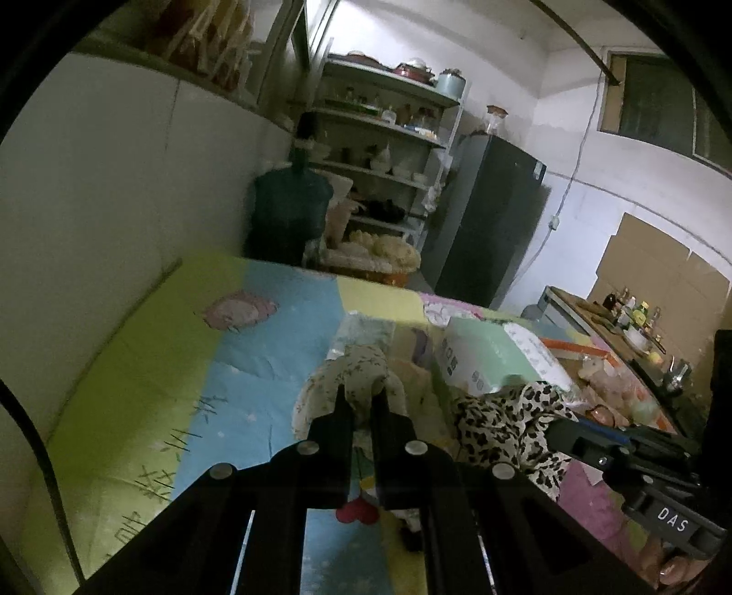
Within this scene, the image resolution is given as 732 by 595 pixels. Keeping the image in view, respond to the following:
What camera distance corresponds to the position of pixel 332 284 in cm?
39.1

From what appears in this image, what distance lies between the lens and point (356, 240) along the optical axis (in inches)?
57.90

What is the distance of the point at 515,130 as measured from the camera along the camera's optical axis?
186.2cm

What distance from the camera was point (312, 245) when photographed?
92.2 centimetres

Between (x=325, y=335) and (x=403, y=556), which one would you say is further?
(x=325, y=335)

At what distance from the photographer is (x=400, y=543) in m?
0.132

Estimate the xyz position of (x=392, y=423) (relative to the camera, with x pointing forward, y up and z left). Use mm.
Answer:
(90, -35, -10)

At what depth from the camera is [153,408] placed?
157 mm

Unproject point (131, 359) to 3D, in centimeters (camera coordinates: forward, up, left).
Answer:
(18.2, -3.5, 20.3)

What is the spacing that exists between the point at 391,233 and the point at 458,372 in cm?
199.9

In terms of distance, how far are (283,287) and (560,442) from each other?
336 millimetres

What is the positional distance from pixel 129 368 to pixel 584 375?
57.5 cm

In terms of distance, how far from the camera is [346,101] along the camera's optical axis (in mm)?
1418

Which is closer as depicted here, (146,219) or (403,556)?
(403,556)

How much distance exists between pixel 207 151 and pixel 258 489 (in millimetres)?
492

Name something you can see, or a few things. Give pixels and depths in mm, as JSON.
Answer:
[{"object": "play mat", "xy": [256, 348], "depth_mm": 246}, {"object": "pale floral cloth", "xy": [354, 371], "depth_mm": 108}]

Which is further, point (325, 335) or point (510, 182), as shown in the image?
point (510, 182)

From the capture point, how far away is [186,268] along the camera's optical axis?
328 mm
